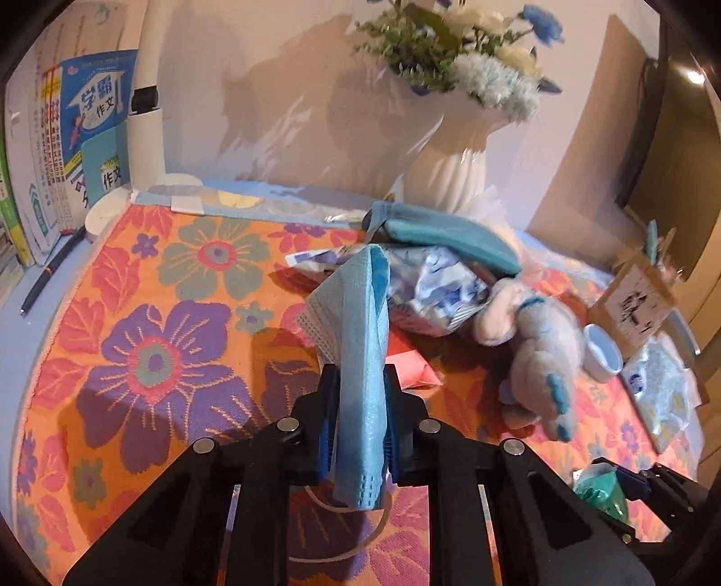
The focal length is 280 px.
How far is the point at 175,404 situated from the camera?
115 millimetres

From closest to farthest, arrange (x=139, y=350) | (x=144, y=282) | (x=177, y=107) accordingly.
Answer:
(x=139, y=350) < (x=144, y=282) < (x=177, y=107)

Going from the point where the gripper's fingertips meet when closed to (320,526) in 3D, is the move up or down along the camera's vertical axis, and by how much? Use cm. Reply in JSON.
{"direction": "down", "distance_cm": 6.6}

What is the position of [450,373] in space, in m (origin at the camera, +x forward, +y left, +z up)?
(0.173, -0.062, -0.048)

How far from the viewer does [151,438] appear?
9.7 centimetres

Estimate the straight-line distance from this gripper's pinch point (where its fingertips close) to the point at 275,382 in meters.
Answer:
0.047

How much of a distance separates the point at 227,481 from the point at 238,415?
0.066m

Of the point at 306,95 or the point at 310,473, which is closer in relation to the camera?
the point at 310,473

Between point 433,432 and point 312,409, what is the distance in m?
0.040

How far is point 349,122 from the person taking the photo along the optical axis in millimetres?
301

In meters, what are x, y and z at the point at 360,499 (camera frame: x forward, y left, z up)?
(0.071, -0.001, -0.063)

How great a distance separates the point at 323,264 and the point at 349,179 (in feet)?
0.783

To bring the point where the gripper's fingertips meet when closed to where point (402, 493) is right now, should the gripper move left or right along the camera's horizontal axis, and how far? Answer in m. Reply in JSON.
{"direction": "right", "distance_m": 0.022}

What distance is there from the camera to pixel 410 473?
0.208 feet

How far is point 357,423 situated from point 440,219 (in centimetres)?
17.6

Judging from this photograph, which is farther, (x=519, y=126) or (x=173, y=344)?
(x=519, y=126)

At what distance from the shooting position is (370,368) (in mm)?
95

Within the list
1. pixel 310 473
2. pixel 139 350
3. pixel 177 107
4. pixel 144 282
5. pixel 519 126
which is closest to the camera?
pixel 310 473

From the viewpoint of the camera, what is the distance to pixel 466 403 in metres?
0.159

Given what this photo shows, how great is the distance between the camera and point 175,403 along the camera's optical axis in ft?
0.379

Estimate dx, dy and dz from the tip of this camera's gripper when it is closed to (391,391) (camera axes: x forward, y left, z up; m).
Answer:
(-0.034, -0.013, 0.002)

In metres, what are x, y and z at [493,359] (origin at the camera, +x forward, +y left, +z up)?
(0.190, -0.103, -0.045)

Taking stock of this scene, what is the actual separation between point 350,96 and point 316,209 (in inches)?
6.17

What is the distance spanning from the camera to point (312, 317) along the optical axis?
138 millimetres

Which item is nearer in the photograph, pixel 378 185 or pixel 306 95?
pixel 306 95

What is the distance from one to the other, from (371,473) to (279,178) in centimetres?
36.6

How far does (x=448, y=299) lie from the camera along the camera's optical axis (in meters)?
0.137
